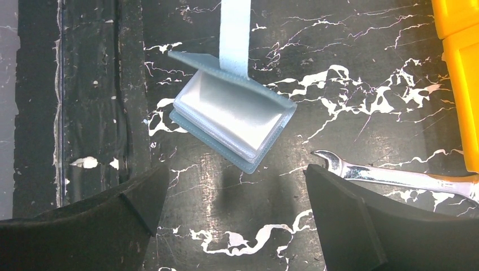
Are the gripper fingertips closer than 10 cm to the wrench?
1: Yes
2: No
2
